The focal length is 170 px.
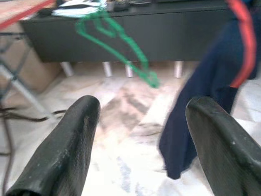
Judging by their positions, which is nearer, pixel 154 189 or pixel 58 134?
pixel 58 134

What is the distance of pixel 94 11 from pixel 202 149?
1.084m

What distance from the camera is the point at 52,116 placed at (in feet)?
3.511

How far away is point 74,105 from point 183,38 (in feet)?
3.316

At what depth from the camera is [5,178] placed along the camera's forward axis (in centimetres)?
82.8

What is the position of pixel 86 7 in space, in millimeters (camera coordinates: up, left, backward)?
(538, 260, -999)

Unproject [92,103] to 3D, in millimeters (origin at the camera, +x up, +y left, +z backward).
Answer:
(-3, 20, -91)

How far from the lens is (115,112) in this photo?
108.4 centimetres

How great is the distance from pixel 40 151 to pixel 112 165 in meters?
0.843

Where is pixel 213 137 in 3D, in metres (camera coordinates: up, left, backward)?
(-0.017, -0.036, -0.072)

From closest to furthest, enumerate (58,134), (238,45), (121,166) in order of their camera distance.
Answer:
(58,134) < (238,45) < (121,166)

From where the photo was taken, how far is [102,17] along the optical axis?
968 mm

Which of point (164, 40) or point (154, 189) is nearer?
point (154, 189)

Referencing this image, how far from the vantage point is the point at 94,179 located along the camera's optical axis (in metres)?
0.799

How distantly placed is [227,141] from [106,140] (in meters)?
0.929

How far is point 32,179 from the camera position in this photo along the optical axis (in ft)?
0.184

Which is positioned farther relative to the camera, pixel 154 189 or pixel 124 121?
pixel 124 121

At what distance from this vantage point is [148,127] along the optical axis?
3.198 feet

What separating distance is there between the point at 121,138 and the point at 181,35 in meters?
0.686

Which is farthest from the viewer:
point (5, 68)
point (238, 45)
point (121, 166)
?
point (121, 166)

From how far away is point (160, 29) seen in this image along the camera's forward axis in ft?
3.143

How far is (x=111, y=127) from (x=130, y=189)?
36.8cm

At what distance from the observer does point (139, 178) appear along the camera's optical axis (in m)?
0.780
